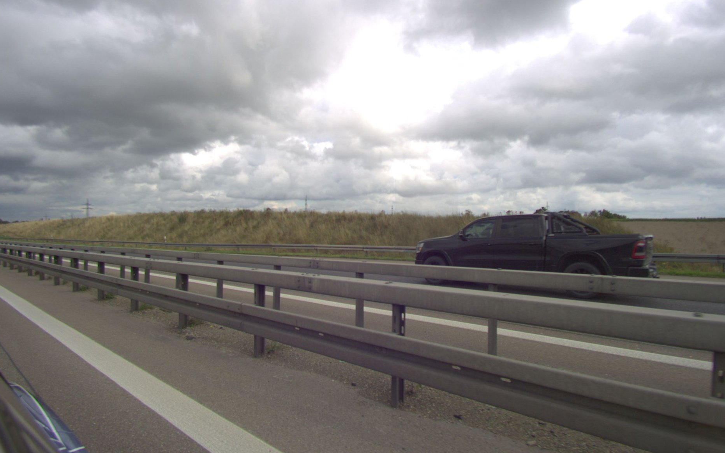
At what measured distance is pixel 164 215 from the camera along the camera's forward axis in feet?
229

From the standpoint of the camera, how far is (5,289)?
10.4 m

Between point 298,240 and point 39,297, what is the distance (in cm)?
3440

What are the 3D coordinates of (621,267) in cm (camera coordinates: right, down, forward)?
(535, 82, 820)

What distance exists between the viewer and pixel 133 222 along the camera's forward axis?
76288 millimetres

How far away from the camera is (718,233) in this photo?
7.41 m

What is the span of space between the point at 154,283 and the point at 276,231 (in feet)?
119

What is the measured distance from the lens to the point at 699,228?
760cm

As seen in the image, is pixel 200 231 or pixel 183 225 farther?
pixel 183 225

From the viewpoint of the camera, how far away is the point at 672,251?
7.74 m

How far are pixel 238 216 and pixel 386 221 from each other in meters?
25.2

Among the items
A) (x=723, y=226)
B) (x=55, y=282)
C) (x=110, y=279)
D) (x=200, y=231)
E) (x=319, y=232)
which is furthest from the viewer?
(x=200, y=231)

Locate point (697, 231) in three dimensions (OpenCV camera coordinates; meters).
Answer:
(6.36, 0.10, 7.57)

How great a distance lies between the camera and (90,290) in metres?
9.96

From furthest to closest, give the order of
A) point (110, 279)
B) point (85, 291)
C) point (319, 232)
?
point (319, 232) → point (110, 279) → point (85, 291)

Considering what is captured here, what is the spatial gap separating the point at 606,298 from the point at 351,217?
136ft

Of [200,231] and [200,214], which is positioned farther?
[200,214]

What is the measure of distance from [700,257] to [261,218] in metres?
49.7

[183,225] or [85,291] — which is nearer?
[85,291]

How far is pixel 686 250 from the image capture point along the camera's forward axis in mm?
7586

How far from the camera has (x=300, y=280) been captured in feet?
41.2

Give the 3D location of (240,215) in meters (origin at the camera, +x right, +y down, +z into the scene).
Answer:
(-17.47, -1.57, 55.01)

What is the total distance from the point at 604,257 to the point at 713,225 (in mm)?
1846
